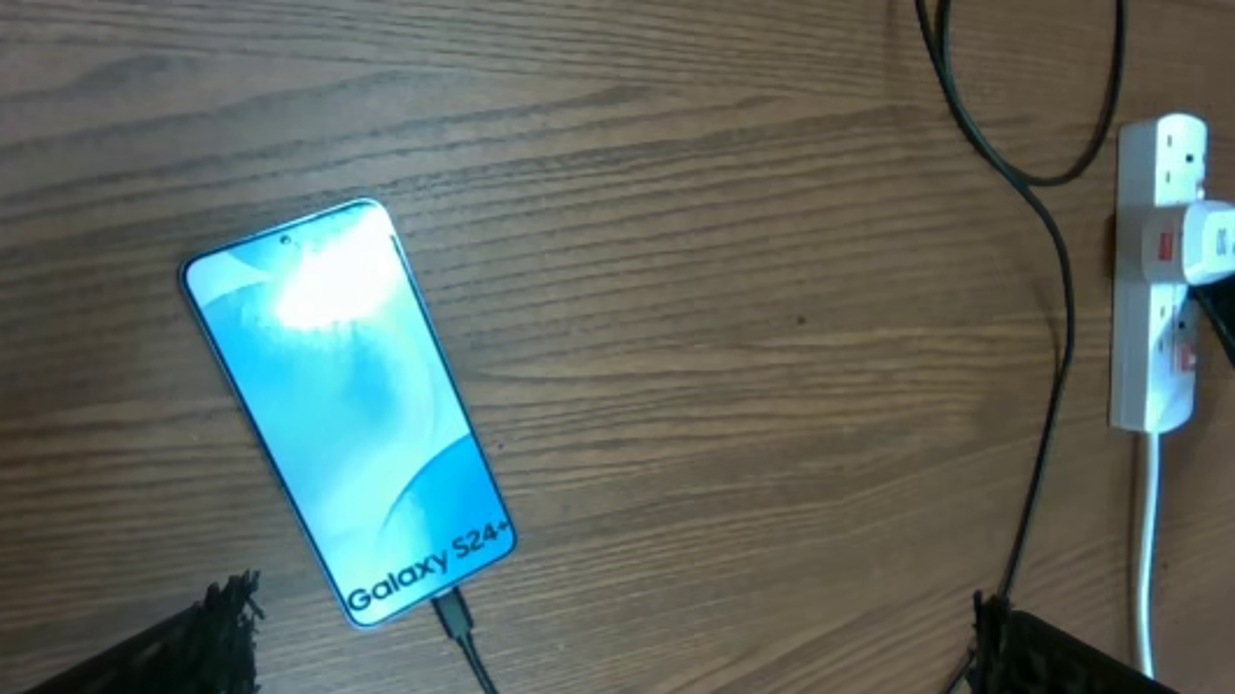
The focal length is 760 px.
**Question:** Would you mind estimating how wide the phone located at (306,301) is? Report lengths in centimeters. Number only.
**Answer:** 7.3

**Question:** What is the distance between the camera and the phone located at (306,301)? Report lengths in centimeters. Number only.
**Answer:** 27.9

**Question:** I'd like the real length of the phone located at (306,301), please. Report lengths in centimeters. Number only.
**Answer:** 15.5

